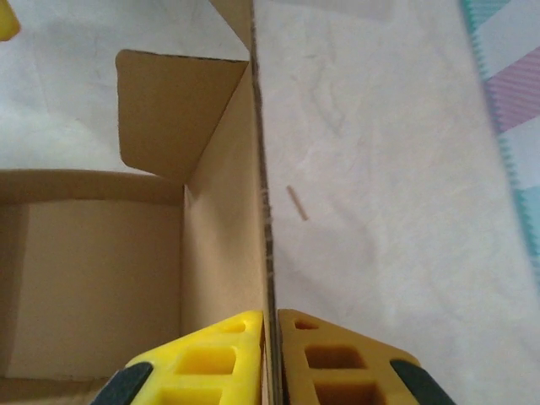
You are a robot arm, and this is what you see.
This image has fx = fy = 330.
Query: Which sits in front relative to the camera, pixel (506, 132) or pixel (175, 231)? Return JSON.
Result: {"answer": "pixel (175, 231)"}
Query: Which sits in front relative to the camera, pixel (81, 112) or pixel (57, 175)? Return JSON.
Result: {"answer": "pixel (57, 175)"}
Query: Which sits in front relative to the camera, pixel (531, 246) or pixel (362, 348)? Return JSON.
Result: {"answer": "pixel (362, 348)"}
Query: What depth does the camera see pixel (108, 342) at, in cm? Return JSON.
Result: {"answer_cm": 25.6}
Query: what is distance between pixel (506, 132) and pixel (531, 246)
In cm, please. Return JSON.
Result: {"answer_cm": 16.1}
